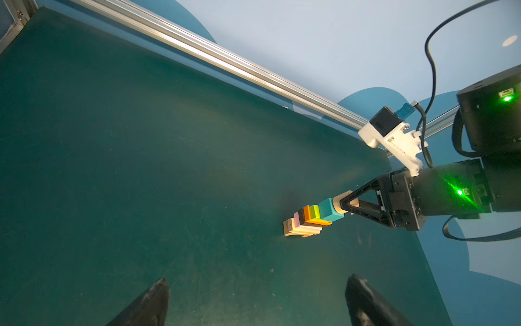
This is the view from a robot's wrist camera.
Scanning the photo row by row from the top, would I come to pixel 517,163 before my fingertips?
yes
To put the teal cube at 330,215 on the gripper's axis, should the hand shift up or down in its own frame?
down
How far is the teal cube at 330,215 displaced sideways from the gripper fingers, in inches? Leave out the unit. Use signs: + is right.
5.2
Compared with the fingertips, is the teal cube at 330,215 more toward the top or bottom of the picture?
top
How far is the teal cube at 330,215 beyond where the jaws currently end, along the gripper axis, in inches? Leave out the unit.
7.9
